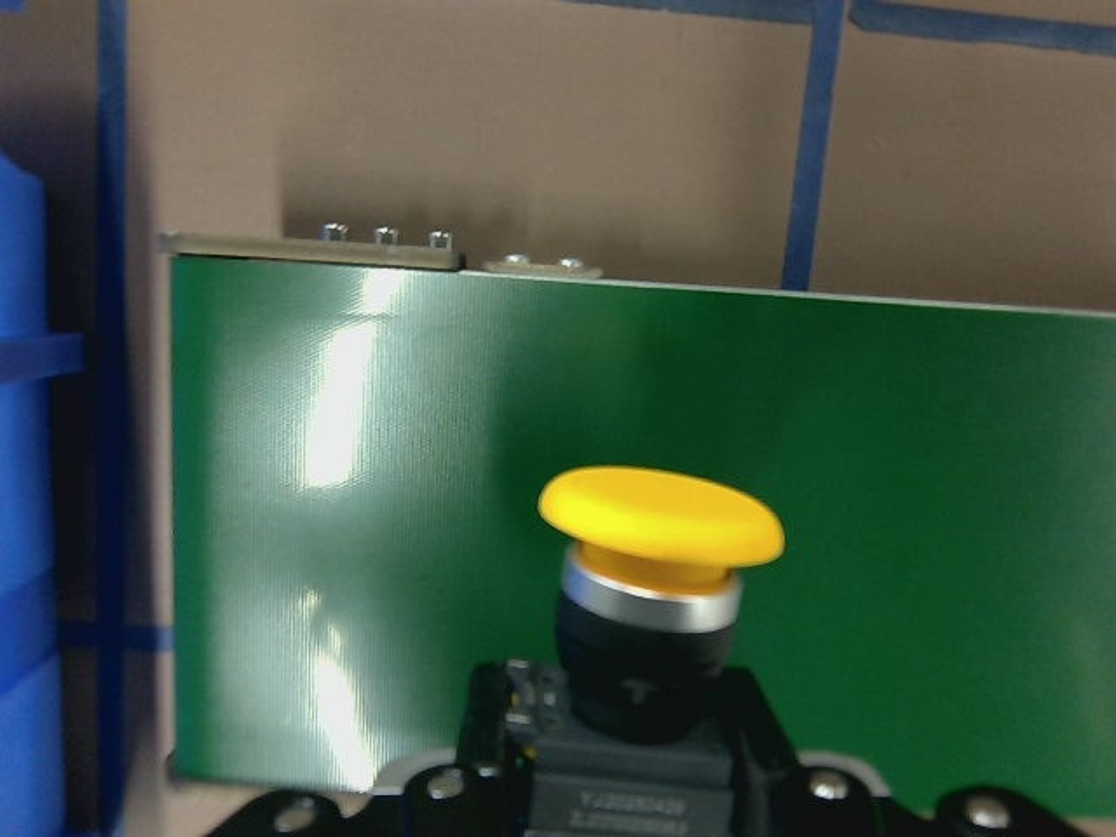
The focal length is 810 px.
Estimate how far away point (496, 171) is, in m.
0.279
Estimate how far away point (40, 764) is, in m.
0.291
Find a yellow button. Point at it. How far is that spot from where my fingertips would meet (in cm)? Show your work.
Where the fingertips would meet: at (625, 711), depth ≈ 16.0 cm
Yellow button: at (660, 530), depth ≈ 13.5 cm
Forward = object depth − fingertip depth = 13.5 − 16.0 = -2.5 cm
Right of the fingertips ≈ 0.4 cm
Down from the fingertips ≈ -3.9 cm
Straight-line distance = √(forward² + right² + down²) = √((-2.5)² + 0.4² + (-3.9)²) = 4.6 cm
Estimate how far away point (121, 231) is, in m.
0.279
